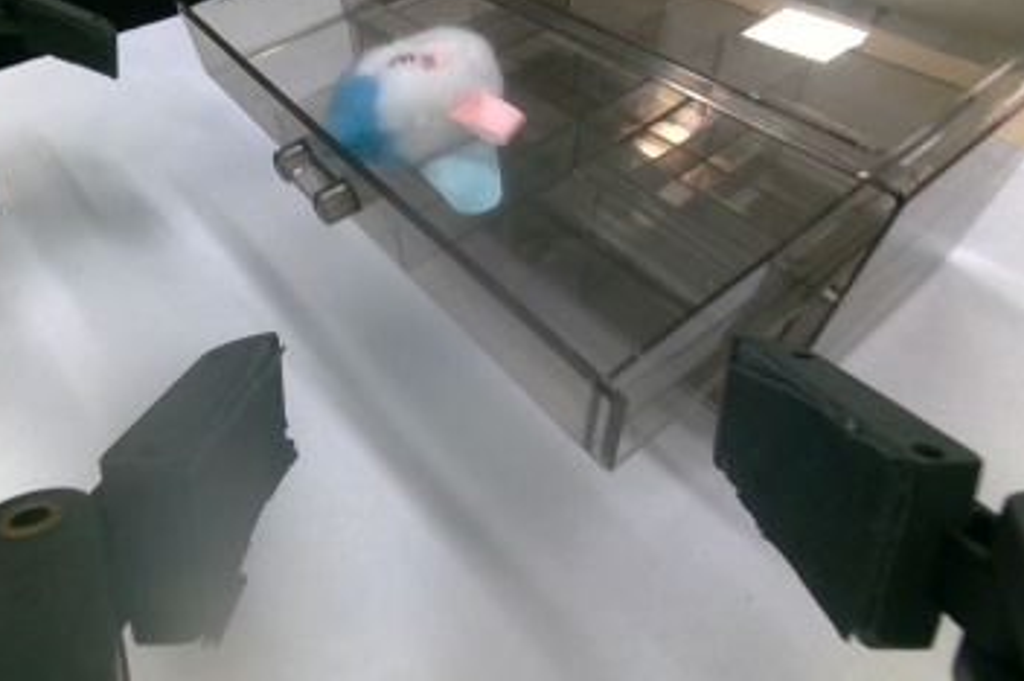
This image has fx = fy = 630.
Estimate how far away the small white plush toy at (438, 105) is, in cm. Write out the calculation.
True span ≈ 4.3 cm
Endpoints: (407, 163), (477, 35)
Apparent span = √((477 − 407)² + (163 − 35)²) = 146 px
Depth = focal length × true span ÷ apparent span = 630 × 4.3 ÷ 146 = 18.6 cm
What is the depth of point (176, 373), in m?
0.25
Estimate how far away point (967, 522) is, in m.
0.07
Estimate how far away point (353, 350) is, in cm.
24.8
